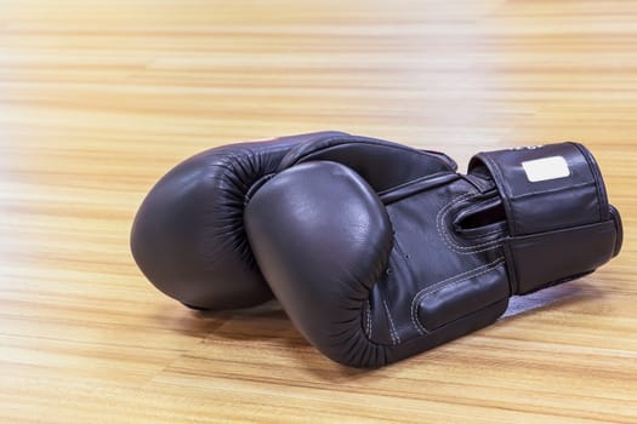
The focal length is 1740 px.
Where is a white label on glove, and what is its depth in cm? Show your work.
Pixel: (546, 168)
Edges: (524, 170), (567, 167)
Size in pixels = √((567 − 524)² + (170 − 167)²) = 43 px
Physical size ≈ 3.0 cm
Depth = focal length × physical size / size in pixels = 1740 × 3.0 / 43 = 121.4 cm
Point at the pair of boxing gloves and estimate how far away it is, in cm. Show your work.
Pixel: (375, 238)
Edges: (131, 241), (619, 234)
Size in pixels = √((619 − 131)² + (241 − 234)²) = 488 px
Physical size ≈ 34.4 cm
Depth = focal length × physical size / size in pixels = 1740 × 34.4 / 488 = 122.7 cm
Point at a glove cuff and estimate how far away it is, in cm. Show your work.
Pixel: (551, 212)
Edges: (527, 148), (575, 276)
Size in pixels = √((575 − 527)² + (276 − 148)²) = 137 px
Physical size ≈ 9.8 cm
Depth = focal length × physical size / size in pixels = 1740 × 9.8 / 137 = 124.5 cm
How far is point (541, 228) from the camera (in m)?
1.223
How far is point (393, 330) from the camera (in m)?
1.189
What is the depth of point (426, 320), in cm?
120.0
